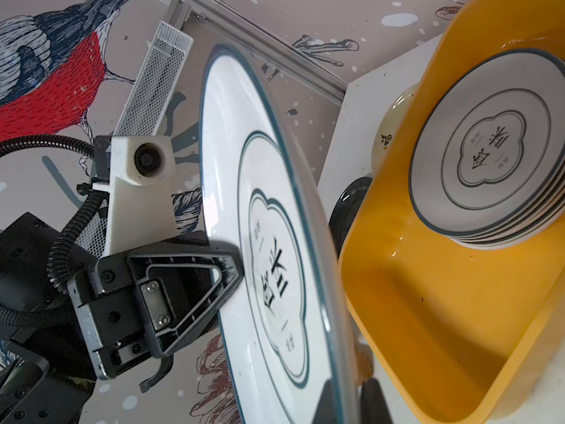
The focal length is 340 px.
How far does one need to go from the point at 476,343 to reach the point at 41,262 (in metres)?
0.356

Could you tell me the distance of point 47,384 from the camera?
11.49 inches

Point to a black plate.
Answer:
[348, 204]

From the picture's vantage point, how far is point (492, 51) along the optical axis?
0.349m

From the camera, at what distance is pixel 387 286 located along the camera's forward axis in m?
0.410

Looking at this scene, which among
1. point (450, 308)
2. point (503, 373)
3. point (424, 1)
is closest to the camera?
point (503, 373)

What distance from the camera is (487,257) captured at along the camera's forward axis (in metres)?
0.303

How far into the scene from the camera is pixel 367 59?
2.169ft

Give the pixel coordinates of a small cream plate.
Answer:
(391, 129)

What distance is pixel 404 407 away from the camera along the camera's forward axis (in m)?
0.355

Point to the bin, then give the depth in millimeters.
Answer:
(500, 322), 277 millimeters

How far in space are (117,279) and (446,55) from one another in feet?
1.221

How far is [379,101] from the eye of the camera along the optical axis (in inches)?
23.53

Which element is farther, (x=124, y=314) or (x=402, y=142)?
(x=402, y=142)

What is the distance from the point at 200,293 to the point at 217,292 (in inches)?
1.27

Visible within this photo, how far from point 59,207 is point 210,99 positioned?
586mm

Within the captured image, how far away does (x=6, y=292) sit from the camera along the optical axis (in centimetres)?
28.4

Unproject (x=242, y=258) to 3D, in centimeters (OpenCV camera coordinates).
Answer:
(-2.0, 2.4, 20.4)

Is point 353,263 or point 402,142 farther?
point 353,263

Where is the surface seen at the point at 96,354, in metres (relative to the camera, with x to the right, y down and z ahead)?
(-0.106, 0.078, 0.235)
